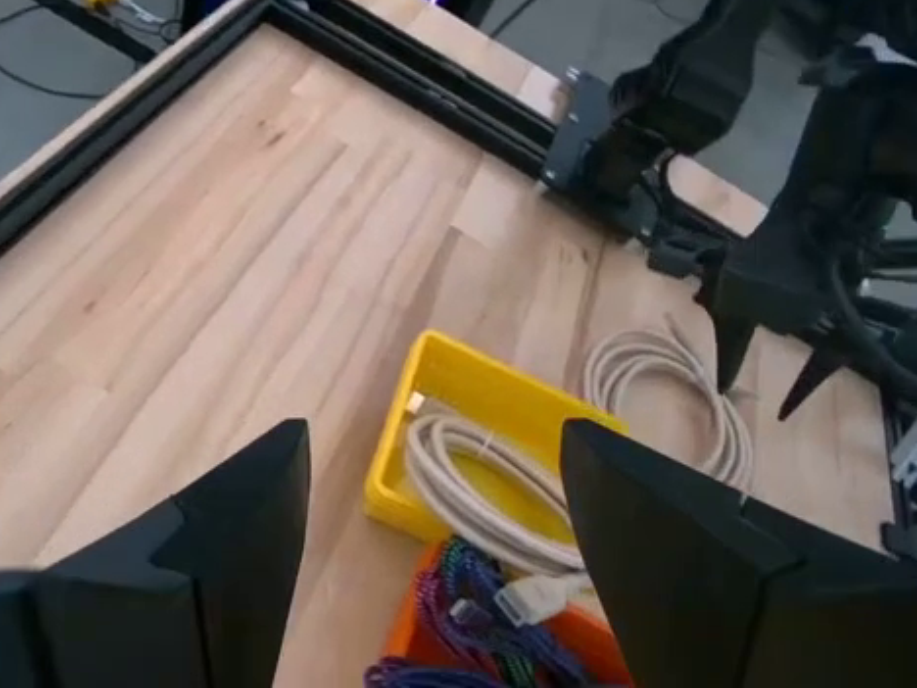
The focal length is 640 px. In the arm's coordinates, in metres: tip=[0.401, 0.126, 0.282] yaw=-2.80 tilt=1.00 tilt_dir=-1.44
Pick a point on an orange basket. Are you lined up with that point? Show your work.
Orange basket: at (584, 636)
Spot straight below the gripper: (232, 678)
Gap right in the picture ≈ 0.178 m
Gap up in the picture ≈ 0.021 m
Picture right, in the arm's axes = (cos(yaw), sin(yaw)) = (cos(-2.80), sin(-2.80)) = (-0.942, -0.335)
Picture up, in the arm's axes = (-sin(yaw), cos(yaw)) = (0.335, -0.942)
Move = gap right × picture right + gap up × picture up = 0.178 × (-0.942, -0.335) + 0.021 × (0.335, -0.942) = (-0.161, -0.079) m
Goal = tip + move = (0.401, 0.126) + (-0.161, -0.079) = (0.240, 0.047) m
Distance to move = √((-0.161)² + (-0.079)²) = 0.179 m
Lined up (within 0.02 m)? 0.179 ≥ 0.02, so no
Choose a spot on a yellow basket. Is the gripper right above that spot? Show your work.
Yellow basket: at (524, 410)
Spot straight below the gripper: (232, 678)
Gap right in the picture ≈ 0.163 m
Gap up in the picture ≈ 0.160 m
Picture right, in the arm's axes = (cos(yaw), sin(yaw)) = (cos(-2.80), sin(-2.80)) = (-0.942, -0.335)
Picture up, in the arm's axes = (-sin(yaw), cos(yaw)) = (0.335, -0.942)
Move = gap right × picture right + gap up × picture up = 0.163 × (-0.942, -0.335) + 0.160 × (0.335, -0.942) = (-0.100, -0.205) m
Goal = tip + move = (0.401, 0.126) + (-0.100, -0.205) = (0.301, -0.079) m
Distance to move = √((-0.100)² + (-0.205)²) = 0.228 m
Lined up (within 0.02 m)? 0.228 ≥ 0.02, so no
